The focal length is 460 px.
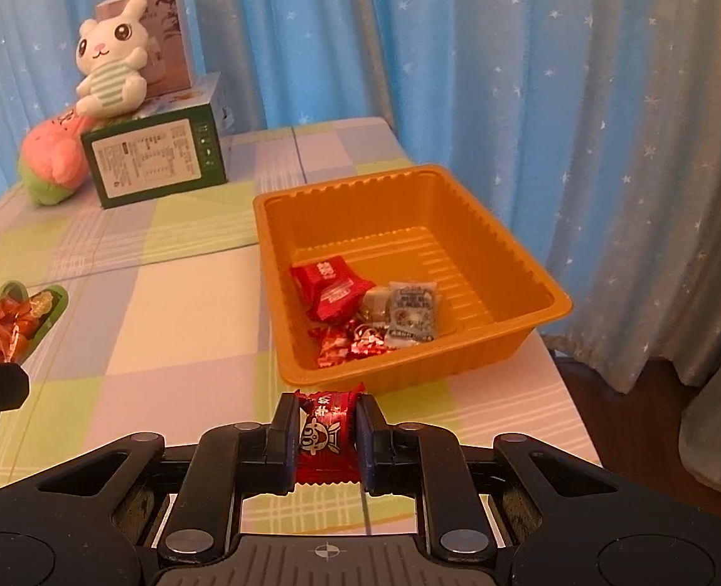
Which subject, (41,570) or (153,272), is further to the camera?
(153,272)

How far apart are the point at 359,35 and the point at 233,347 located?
0.646m

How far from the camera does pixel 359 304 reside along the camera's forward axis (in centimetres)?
39.7

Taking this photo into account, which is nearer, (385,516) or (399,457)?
(399,457)

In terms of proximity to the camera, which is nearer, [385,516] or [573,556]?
[573,556]

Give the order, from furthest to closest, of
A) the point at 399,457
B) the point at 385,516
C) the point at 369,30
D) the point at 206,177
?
the point at 369,30, the point at 206,177, the point at 385,516, the point at 399,457

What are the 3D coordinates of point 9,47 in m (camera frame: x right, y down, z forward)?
(-0.852, -0.615, 0.802)

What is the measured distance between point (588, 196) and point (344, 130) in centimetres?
59.9

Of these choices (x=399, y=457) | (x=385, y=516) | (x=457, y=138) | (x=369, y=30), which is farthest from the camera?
(x=457, y=138)

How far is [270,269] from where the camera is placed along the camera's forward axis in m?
0.388

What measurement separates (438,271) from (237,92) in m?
0.598

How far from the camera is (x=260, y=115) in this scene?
34.77 inches

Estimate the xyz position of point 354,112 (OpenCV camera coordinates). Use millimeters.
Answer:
(-8, -370, 922)

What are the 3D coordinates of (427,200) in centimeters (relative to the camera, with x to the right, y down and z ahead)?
(7.7, -10.5, 53.0)

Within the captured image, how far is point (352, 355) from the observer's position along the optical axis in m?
0.368

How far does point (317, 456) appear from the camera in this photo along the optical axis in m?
0.122

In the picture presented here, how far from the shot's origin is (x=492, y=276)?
16.53 inches

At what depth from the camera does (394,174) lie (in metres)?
0.517

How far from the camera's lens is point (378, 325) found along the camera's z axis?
1.282ft

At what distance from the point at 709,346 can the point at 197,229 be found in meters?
1.350

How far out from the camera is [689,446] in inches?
41.14

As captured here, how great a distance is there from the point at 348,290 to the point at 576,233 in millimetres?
886

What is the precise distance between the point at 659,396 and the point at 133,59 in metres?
1.561
